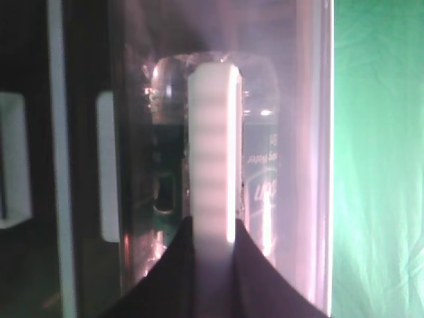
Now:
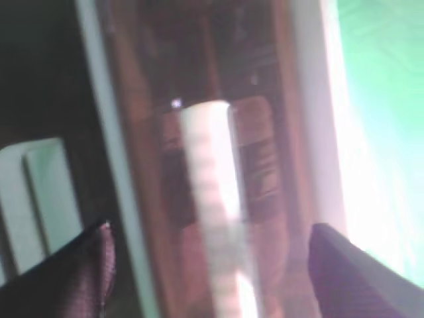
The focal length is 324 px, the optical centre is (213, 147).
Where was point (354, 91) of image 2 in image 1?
[350, 107]
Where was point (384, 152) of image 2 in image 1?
[366, 161]
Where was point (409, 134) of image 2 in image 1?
[389, 149]
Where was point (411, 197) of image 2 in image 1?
[382, 202]
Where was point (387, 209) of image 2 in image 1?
[361, 209]
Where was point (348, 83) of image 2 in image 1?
[346, 100]
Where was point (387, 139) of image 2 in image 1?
[370, 151]
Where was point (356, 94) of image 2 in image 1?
[351, 110]
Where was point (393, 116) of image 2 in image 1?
[378, 132]
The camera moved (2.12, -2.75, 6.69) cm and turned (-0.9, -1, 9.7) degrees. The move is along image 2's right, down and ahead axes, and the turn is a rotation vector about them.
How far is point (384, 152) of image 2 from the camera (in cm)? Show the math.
Match in image 1: (366, 161)
Lens distortion: small
Corrected for the turn = (366, 161) rotated by (0.9, 1, -9.7) degrees = (373, 129)
Disparity in y = 129 - 152 = -23 px
Pixels from centre = 129 - 147 = -18 px
Depth = (focal length * move down - pixels from centre * move ahead) / disparity = (324 * (-2.75) - (-18) * 6.69) / (-23) = (-891 - (-120.42)) / (-23) = -770.58 / (-23) = 33.5 cm
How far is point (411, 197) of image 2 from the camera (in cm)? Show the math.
Match in image 1: (382, 202)
Lens distortion: small
Corrected for the turn = (382, 202) rotated by (0.9, 1, -9.7) degrees = (395, 167)
Disparity in y = 167 - 197 = -30 px
Pixels from centre = 167 - 147 = 20 px
Depth = (focal length * move down - pixels from centre * move ahead) / disparity = (324 * (-2.75) - 20 * 6.69) / (-30) = (-891 - 133.8) / (-30) = -1024.8 / (-30) = 34.2 cm
